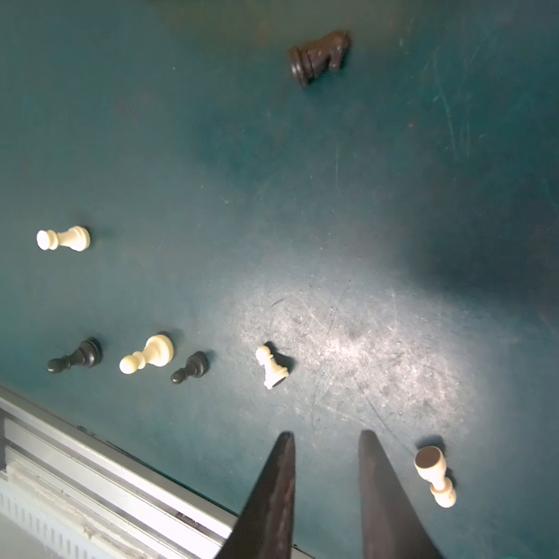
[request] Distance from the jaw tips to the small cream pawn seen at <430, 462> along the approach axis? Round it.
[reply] I'd say 5 cm.
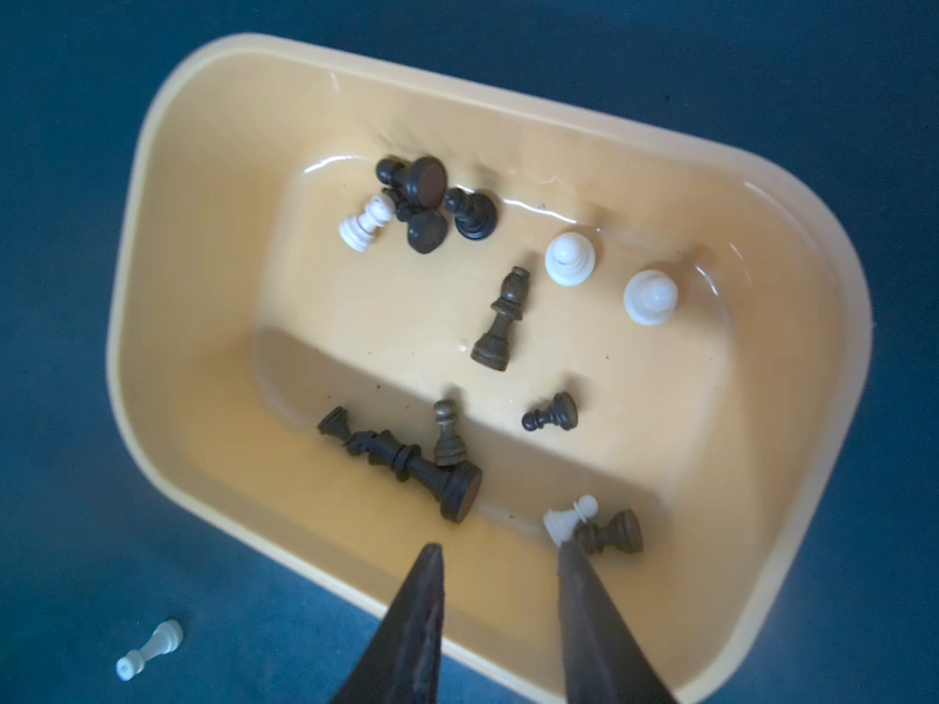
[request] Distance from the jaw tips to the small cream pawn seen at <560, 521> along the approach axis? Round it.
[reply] I'd say 6 cm.
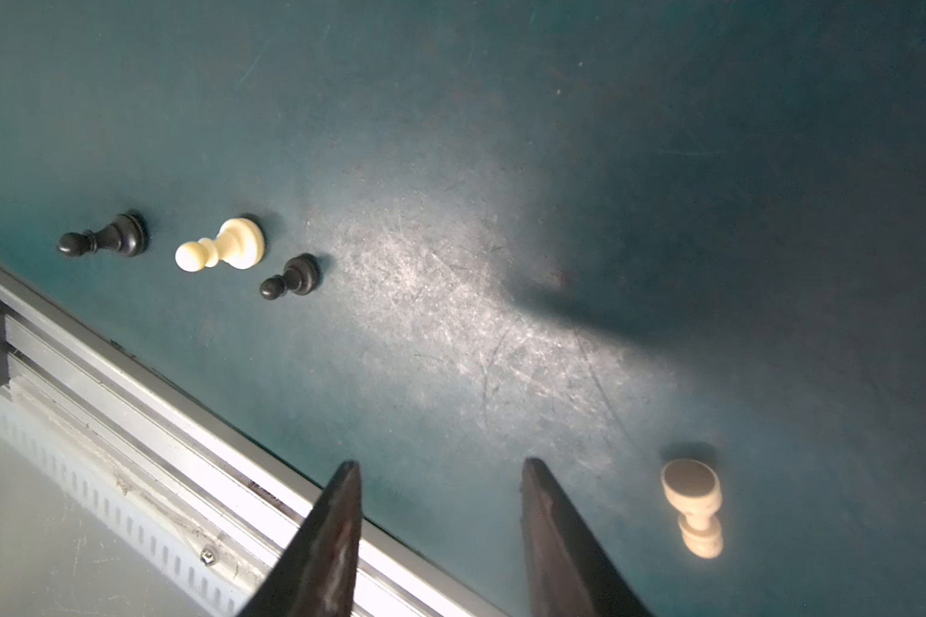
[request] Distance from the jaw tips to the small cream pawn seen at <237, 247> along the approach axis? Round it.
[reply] I'd say 10 cm.
